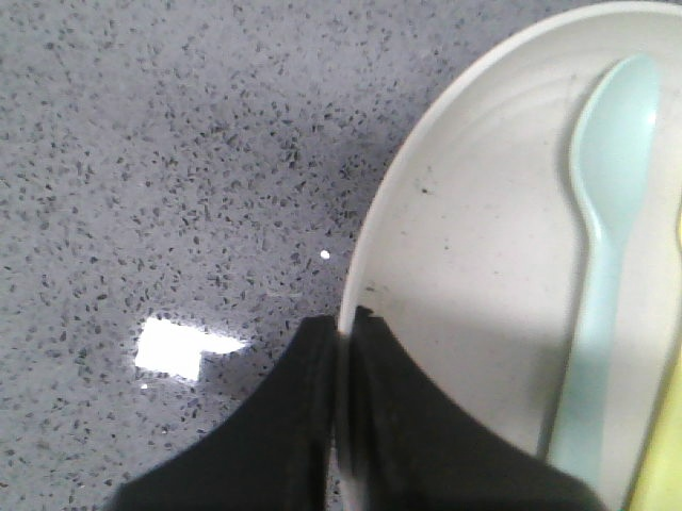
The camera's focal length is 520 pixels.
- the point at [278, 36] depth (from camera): 193 millimeters
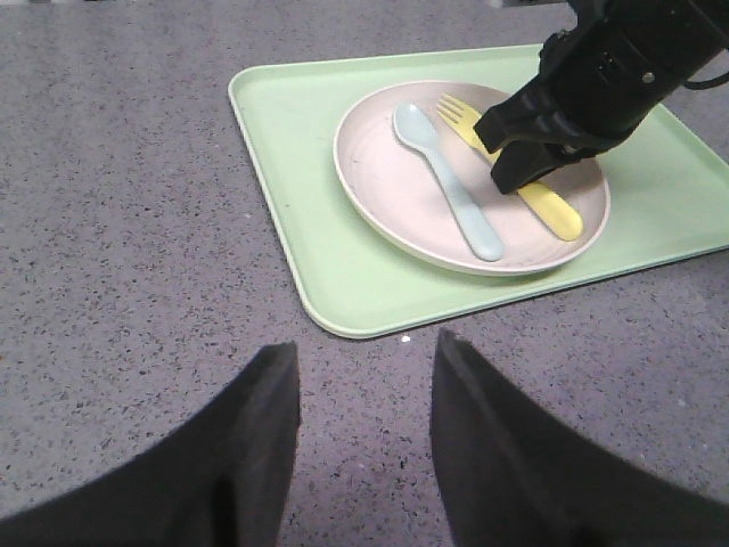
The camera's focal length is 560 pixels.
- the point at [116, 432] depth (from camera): 272 millimeters
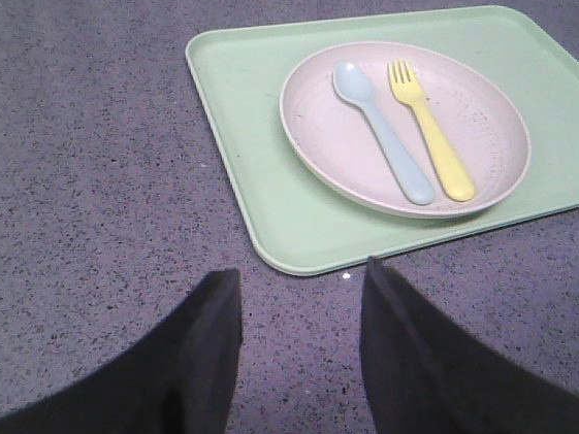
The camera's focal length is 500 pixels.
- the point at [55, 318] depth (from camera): 296 millimeters
